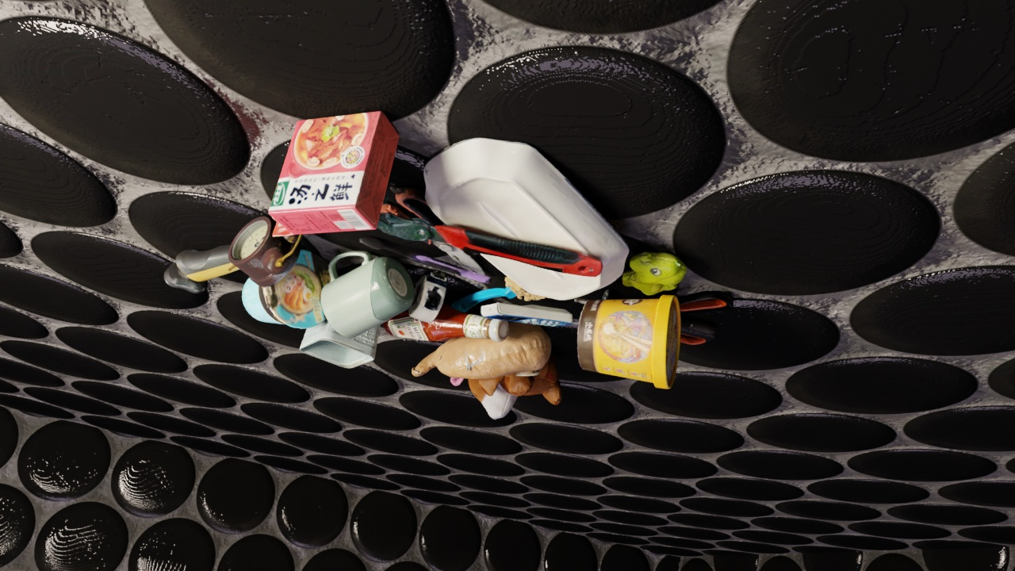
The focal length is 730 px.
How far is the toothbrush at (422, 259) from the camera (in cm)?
96.0
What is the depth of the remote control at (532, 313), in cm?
100.4
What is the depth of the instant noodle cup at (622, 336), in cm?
93.6
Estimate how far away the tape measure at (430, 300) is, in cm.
102.8
